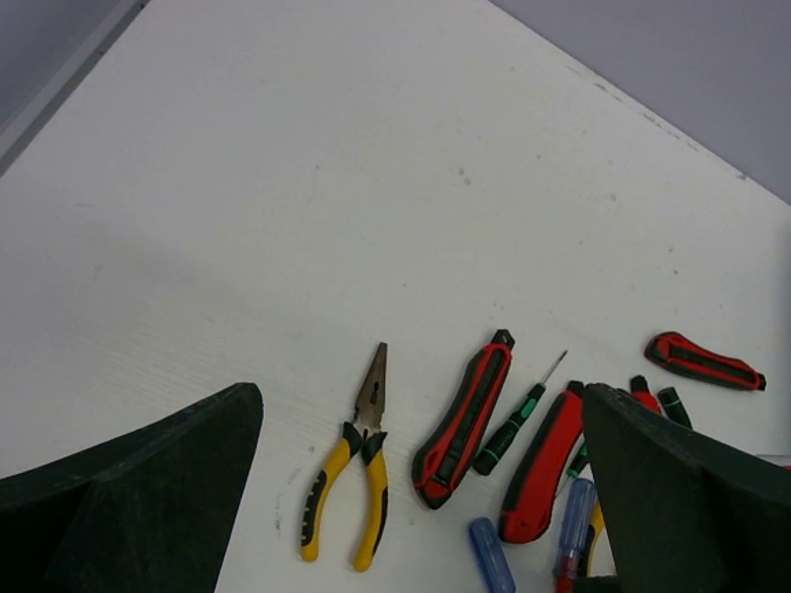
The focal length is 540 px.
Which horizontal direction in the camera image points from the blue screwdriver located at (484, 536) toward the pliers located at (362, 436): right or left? left
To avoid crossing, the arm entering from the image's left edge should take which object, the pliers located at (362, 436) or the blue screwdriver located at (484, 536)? the pliers
